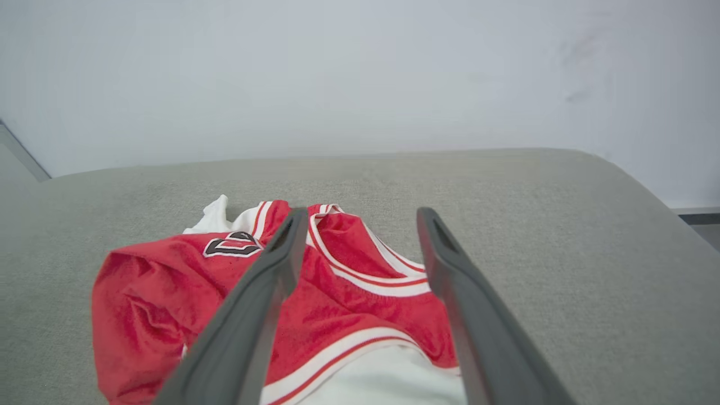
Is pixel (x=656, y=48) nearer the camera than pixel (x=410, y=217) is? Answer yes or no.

No.

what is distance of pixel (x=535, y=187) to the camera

34.1 centimetres.

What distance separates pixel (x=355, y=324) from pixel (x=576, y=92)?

61.9 centimetres.

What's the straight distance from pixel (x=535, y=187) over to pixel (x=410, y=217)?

17.0 centimetres.

